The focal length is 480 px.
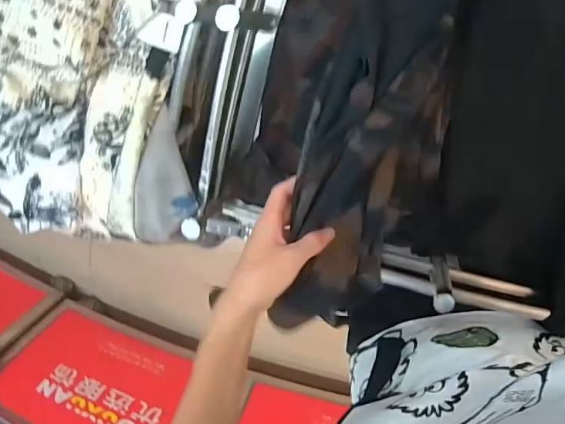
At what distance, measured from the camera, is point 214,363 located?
42.3 cm

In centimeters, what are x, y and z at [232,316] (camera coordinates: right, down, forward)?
(-4.8, 9.6, 43.0)

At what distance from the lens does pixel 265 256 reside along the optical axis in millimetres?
459

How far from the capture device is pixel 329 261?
1.656 feet

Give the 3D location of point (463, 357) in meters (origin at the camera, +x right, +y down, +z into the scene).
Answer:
(0.193, 0.166, 0.484)

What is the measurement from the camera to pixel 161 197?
0.521 m

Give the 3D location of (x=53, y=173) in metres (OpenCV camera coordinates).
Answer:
(-0.273, -0.036, 0.512)

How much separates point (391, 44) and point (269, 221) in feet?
0.697

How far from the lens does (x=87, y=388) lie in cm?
129.1

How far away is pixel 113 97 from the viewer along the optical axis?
1.679ft

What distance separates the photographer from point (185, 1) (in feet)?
1.488

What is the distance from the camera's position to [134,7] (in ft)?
1.532

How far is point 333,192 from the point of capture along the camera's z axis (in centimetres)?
48.9
